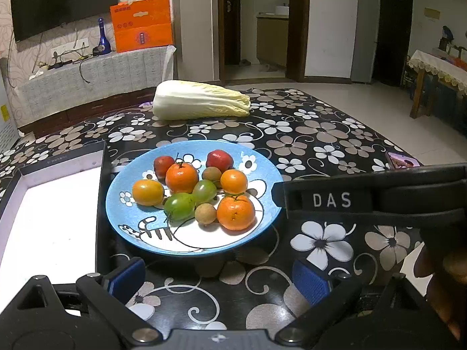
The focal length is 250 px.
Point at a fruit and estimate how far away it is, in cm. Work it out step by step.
Pixel: (197, 194)
Edge pixels: (192, 194), (216, 189)
Span in pixels = sqrt((216 - 192)**2 + (194 - 189)**2) = 25 px
Physical span ~ 3.0 cm
Depth = focal length * physical span / span in pixels = 250 * 3.0 / 25 = 30.0 cm
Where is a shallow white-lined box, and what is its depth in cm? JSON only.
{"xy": [37, 227], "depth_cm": 27.3}
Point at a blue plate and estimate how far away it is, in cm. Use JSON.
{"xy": [263, 167], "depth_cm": 31.4}
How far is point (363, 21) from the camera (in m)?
2.115
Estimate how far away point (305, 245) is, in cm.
25.2
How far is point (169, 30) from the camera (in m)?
1.405
